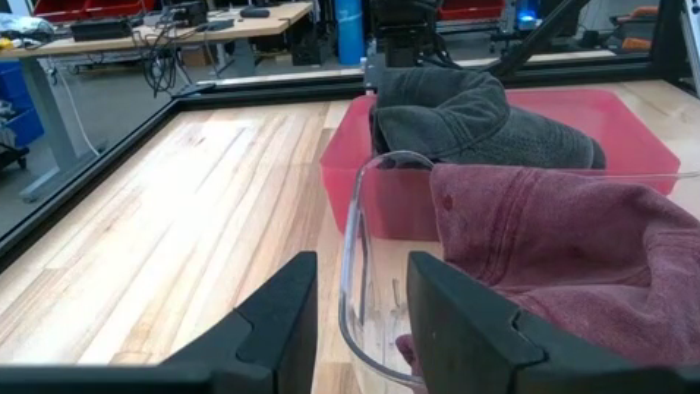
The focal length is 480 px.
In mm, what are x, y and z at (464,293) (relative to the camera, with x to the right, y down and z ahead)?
(19, 16, 82)

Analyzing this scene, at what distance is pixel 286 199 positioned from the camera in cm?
47.9

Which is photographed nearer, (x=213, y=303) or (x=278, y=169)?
(x=213, y=303)

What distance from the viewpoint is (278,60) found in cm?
310.6

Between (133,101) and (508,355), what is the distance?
3.81 metres

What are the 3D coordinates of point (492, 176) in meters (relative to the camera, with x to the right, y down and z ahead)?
(0.079, -0.011, 0.269)

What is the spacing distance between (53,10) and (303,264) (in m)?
5.16

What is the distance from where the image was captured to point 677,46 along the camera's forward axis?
67.8 centimetres

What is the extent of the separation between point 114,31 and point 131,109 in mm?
1183

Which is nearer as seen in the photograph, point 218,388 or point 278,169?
point 218,388

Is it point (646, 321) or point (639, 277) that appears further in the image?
point (639, 277)

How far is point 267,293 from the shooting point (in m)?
0.08

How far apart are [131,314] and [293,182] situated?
0.735ft

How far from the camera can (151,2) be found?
4.48m

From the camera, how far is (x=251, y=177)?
0.53 meters

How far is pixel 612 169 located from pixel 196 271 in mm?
363

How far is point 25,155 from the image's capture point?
2.98m

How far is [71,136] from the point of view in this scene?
2.78m

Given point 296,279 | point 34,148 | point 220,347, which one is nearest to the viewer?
point 220,347

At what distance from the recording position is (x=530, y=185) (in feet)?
0.84

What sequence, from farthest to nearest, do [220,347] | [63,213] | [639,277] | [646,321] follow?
[63,213] → [639,277] → [646,321] → [220,347]

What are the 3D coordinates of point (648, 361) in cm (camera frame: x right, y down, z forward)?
(10.6, 5.8, 17.4)

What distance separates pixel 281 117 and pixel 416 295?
0.63 meters
